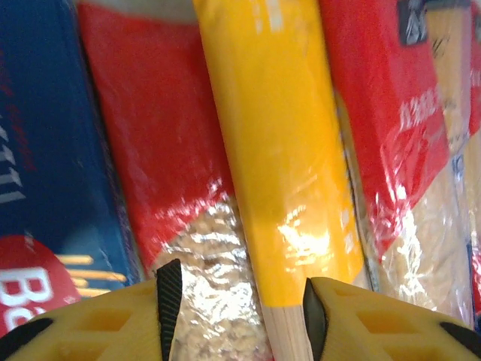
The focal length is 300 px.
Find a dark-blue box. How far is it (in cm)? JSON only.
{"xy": [45, 150], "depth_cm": 10.8}
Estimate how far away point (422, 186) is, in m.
0.14
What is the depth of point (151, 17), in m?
0.13
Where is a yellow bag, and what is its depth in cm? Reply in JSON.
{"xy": [278, 150], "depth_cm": 12.1}
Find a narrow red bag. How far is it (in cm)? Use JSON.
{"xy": [150, 135], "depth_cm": 12.4}
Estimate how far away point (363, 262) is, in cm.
15.5
